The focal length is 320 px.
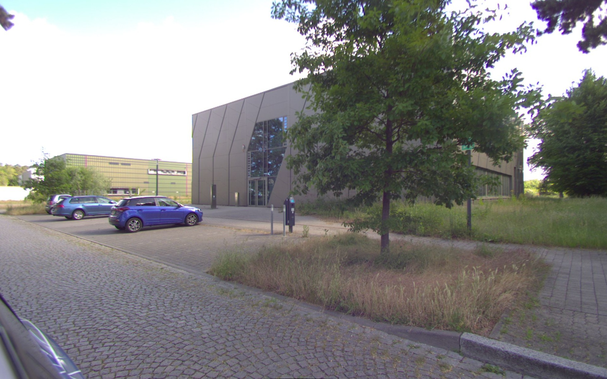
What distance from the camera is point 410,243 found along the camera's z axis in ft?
28.3

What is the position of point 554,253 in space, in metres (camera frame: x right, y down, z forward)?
(6.15, 1.53, 7.58)

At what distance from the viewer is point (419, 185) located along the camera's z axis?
20.3 feet

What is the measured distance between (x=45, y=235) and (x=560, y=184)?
51710 millimetres

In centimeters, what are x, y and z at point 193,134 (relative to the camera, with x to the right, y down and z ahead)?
(-1175, -585, 3514)

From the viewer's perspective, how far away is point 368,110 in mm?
4889

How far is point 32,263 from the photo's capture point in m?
6.92

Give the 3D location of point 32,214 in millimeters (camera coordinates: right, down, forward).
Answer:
(-21649, 2079, 25611)

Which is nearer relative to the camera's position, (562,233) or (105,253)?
(105,253)

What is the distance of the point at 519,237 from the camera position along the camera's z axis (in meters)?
9.22

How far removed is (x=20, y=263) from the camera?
6828 millimetres

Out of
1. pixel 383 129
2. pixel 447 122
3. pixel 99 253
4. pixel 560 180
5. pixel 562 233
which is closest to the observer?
pixel 447 122

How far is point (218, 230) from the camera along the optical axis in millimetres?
13485

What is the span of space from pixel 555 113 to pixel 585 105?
336 mm

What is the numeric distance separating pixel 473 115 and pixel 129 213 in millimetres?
12911

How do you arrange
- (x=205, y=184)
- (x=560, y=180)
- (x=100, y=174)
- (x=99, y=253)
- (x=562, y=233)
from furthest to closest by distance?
(x=100, y=174), (x=560, y=180), (x=205, y=184), (x=562, y=233), (x=99, y=253)

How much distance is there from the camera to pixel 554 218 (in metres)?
12.3

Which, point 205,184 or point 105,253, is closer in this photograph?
point 105,253

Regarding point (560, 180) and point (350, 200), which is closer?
point (350, 200)

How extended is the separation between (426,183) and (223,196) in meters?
27.1

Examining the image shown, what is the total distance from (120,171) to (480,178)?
87.5 metres

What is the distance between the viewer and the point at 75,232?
1364cm

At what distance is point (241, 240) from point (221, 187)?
2168 cm
